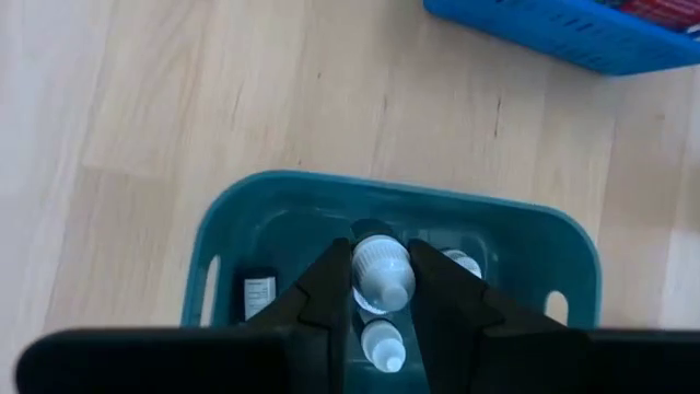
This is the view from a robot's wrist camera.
- ok so the small white bottle located at (385, 279) and the white cap located at (383, 340), which one is further away from the camera in this shot
Answer in a sentence.
- Depth comparison of the small white bottle located at (385, 279) and the white cap located at (383, 340): the farther is the white cap.
- What distance separates the small white bottle located at (385, 279) from the white cap located at (383, 340) in cm? Answer in a sentence.
- Taking depth into account, the small white bottle located at (385, 279) and the white cap located at (383, 340) are 7.1 centimetres apart.
- Can you estimate how wide the white cap located at (383, 340) actually is in cm? Answer in a sentence.
- From the image, the width of the white cap located at (383, 340) is estimated at 1.7 centimetres.
